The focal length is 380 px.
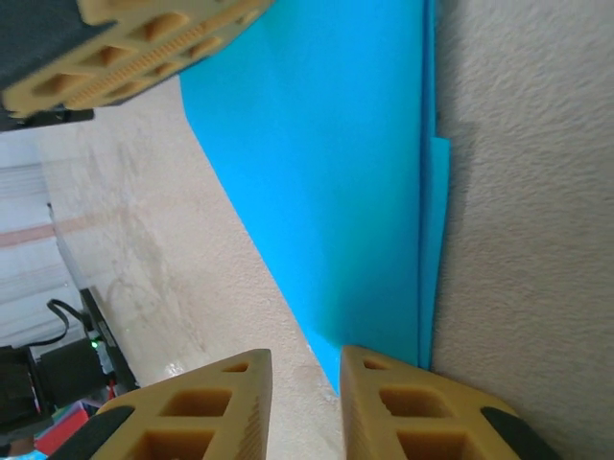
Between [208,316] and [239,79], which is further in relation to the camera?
[208,316]

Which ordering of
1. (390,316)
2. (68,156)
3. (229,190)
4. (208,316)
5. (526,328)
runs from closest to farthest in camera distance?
1. (526,328)
2. (390,316)
3. (229,190)
4. (208,316)
5. (68,156)

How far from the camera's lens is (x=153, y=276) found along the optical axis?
8.84 inches

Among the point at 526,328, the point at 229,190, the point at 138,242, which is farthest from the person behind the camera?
the point at 138,242

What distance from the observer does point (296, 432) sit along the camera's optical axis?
0.436 feet

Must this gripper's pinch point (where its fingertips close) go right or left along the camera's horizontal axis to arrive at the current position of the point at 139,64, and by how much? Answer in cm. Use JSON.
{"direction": "left", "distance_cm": 3.5}

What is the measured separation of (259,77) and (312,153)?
0.083 feet

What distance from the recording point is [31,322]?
0.702 m

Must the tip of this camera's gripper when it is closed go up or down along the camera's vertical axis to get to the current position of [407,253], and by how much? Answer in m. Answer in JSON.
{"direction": "up", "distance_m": 0.029}

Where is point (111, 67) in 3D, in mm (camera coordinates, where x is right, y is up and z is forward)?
(-37, 31, 72)

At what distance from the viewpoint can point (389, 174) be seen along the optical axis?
0.232 ft

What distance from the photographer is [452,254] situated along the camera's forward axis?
0.221 feet

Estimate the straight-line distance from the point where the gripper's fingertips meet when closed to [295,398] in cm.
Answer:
4.1

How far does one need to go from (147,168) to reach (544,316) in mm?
174

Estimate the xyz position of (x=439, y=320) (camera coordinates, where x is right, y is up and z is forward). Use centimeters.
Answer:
(2.6, -1.8, 7.3)

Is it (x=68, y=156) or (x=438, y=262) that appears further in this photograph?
(x=68, y=156)

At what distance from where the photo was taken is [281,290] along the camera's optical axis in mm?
113

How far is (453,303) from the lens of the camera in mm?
70

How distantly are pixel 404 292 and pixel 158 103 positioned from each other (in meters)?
0.125

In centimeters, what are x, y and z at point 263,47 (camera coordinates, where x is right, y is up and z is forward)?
(-1.0, 4.3, 8.9)

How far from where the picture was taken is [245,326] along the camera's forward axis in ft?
0.467

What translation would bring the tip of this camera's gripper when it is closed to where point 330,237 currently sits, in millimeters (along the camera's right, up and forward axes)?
(5, 32, -5)

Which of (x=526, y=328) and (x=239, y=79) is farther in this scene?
(x=239, y=79)

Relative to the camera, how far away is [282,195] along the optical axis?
3.91 inches

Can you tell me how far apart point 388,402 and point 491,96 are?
0.186 ft

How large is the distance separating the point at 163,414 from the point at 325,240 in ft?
0.161

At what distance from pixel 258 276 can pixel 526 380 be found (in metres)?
0.081
